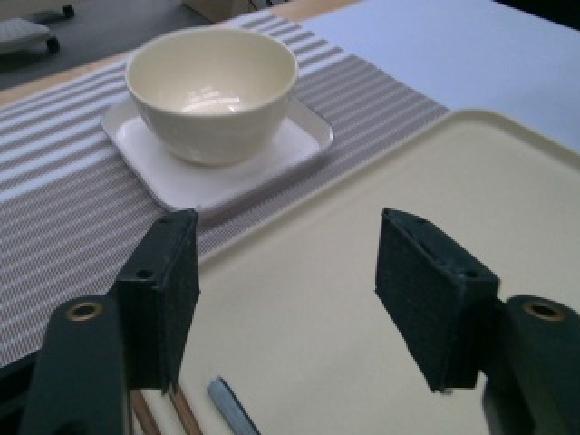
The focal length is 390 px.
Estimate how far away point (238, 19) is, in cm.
48.4
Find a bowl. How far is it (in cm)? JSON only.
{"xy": [209, 75], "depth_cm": 32.3}
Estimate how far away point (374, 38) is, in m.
0.448
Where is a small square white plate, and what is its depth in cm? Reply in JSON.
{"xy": [185, 185], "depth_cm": 29.2}
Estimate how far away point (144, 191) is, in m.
0.290
